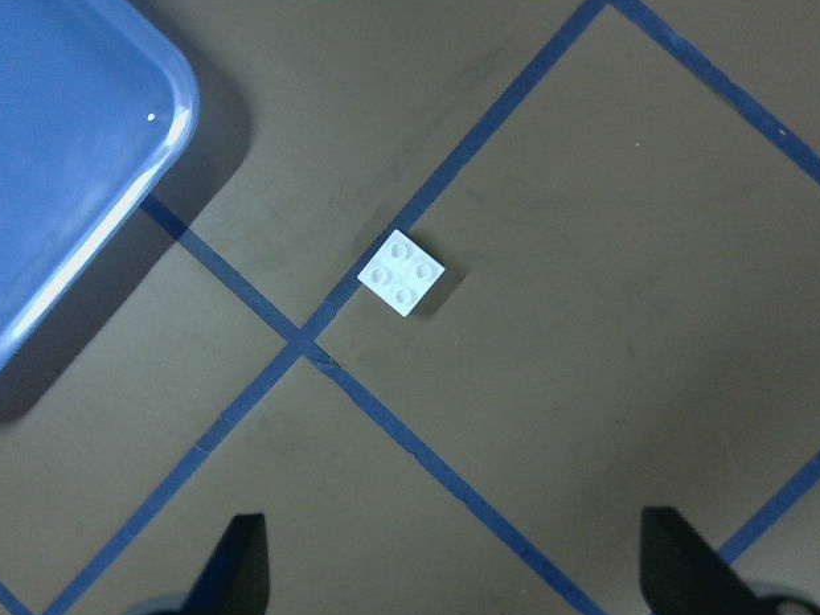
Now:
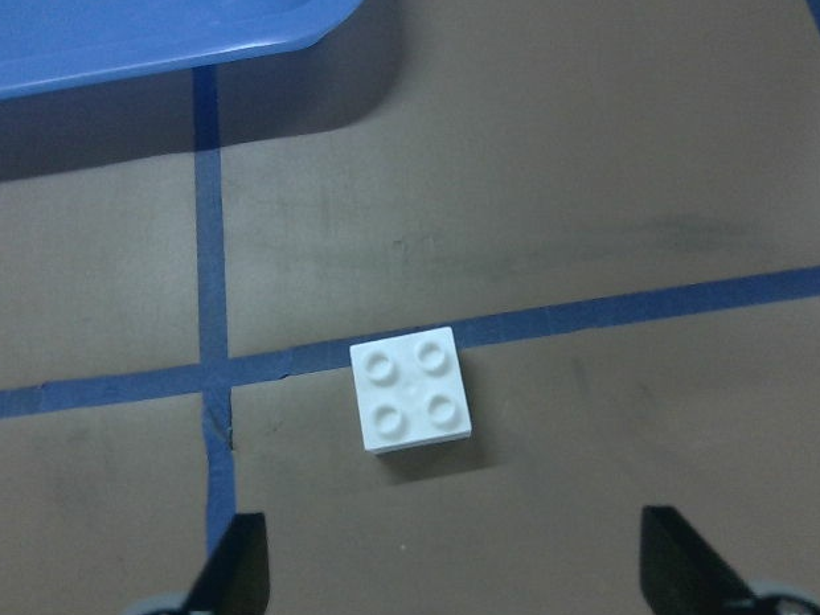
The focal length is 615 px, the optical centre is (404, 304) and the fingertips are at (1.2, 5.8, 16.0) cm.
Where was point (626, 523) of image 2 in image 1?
[547, 248]
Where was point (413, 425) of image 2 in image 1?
[417, 288]
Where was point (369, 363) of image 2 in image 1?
[373, 277]
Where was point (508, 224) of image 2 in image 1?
[378, 144]
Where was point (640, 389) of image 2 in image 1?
[508, 179]
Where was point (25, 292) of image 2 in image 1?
[165, 384]
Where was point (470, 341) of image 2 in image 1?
[409, 223]
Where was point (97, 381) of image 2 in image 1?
[246, 391]
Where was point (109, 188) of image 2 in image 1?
[152, 298]
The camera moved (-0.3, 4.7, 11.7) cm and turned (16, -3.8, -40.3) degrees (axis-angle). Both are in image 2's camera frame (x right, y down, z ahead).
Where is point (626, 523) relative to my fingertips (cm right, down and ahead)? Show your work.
Same point in image 1: (547, 248)
Lens distortion: small
Corrected for the turn = (547, 248) rotated by (-16, 3.8, 40.3) degrees = (536, 535)
Disparity in x = 536 - 626 = -90 px
Pixels from centre = 536 - 404 = 132 px
Depth = (focal length × move right - pixels from centre × move ahead) / disparity = (615 × (-0.3) - 132 × 11.7) / (-90) = (-184.5 - 1544.4) / (-90) = -1728.9 / (-90) = 19.2 cm
Right of the camera = (x - centre x) × depth / focal length = (626 - 404) × 19.2 / 615 = 6.9 cm
Down from the camera = (y - centre y) × depth / focal length = (523 - 304) × 19.2 / 615 = 6.8 cm
From the fingertips = (right, down, depth) - fingertips = (6.9, 6.8, 19.2) - (1.2, 5.8, 16.0) = (5.7, 1.0, 3.2) cm
Between the fingers? no
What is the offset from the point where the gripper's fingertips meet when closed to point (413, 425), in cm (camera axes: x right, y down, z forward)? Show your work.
Same point in image 1: (417, 288)
Lens distortion: small
Corrected for the turn = (417, 288) rotated by (-16, 3.8, 40.3) degrees = (404, 476)
Disparity in y = 476 - 425 = 51 px
Pixels from centre = 476 - 304 = 172 px
Depth = (focal length × move down - pixels from centre × move ahead) / disparity = (615 × 4.7 - 172 × 11.7) / 51 = (2890.5 - 2012.4) / 51 = 878.1 / 51 = 17.2 cm
Right of the camera = (x - centre x) × depth / focal length = (413 - 404) × 17.2 / 615 = 0.3 cm
Down from the camera = (y - centre y) × depth / focal length = (425 - 304) × 17.2 / 615 = 3.4 cm
From the fingertips = (right, down, depth) - fingertips = (0.3, 3.4, 17.2) - (1.2, 5.8, 16.0) = (-0.9, -2.4, 1.2) cm
Between the fingers? no
